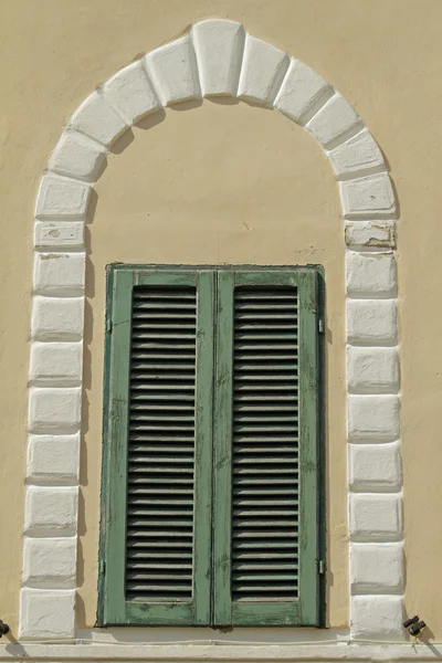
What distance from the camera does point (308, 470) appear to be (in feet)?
23.0

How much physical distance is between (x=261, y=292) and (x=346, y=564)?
136cm

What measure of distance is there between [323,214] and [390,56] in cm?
91

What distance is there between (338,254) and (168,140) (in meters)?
1.03

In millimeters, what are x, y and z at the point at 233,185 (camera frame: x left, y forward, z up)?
(-63, 7391, 726)

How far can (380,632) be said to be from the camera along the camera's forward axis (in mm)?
6859

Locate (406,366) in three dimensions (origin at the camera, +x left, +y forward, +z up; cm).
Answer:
(-89, 716, -17)

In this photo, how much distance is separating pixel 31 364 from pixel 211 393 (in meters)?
0.88

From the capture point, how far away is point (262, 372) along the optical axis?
7148 millimetres

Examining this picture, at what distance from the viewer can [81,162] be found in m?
7.42

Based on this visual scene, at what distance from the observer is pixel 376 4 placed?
7.61 metres

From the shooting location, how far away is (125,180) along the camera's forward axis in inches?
292

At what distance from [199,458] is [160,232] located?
1.14 m

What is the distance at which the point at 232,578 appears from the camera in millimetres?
6902

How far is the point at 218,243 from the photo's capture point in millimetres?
7301

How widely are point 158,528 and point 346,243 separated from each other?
1.66 meters

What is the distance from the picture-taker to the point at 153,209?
7.36m

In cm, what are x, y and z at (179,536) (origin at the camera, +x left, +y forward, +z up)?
(19, 697, -96)
